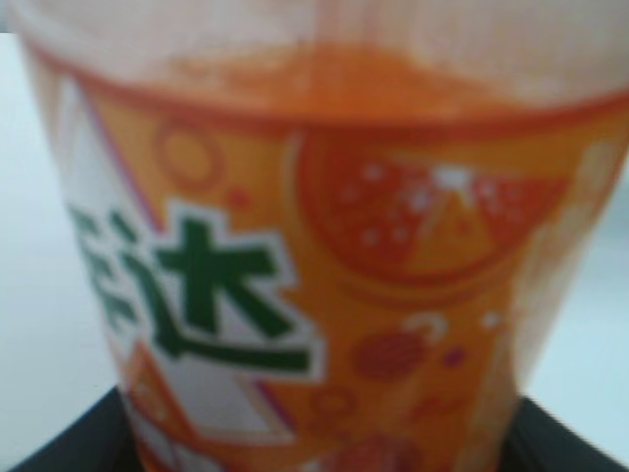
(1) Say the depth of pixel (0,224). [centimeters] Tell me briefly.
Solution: From the viewpoint of this photo, pixel (0,224) is 24.5 centimeters away.
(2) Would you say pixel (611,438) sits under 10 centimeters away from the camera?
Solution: No
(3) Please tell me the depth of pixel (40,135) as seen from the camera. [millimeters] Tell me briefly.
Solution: Seen from the camera, pixel (40,135) lies at a depth of 304 millimeters.
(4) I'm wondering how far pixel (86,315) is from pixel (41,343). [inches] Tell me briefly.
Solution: Straight-line distance, pixel (41,343) to pixel (86,315): 0.7 inches.
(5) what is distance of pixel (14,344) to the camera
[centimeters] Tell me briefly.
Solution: The depth of pixel (14,344) is 19.6 centimeters.
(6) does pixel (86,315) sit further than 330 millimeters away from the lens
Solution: No
